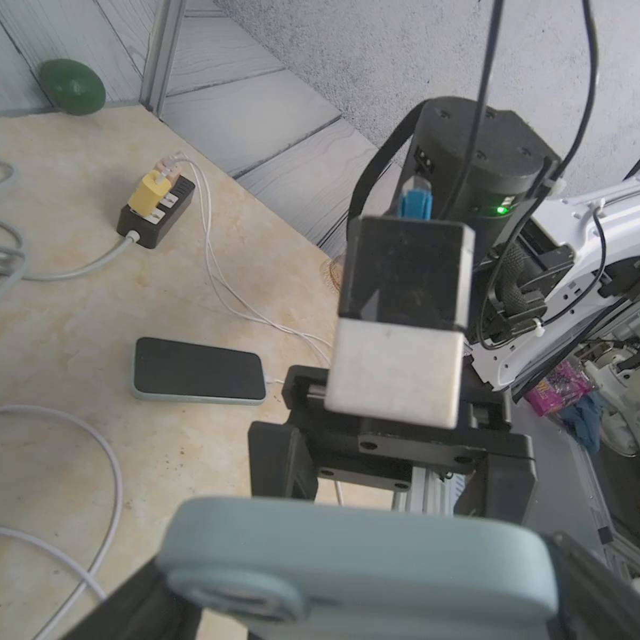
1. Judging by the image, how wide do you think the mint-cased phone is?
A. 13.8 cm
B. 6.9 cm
B.
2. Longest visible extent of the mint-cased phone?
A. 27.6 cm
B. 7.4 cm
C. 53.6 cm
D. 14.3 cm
D.
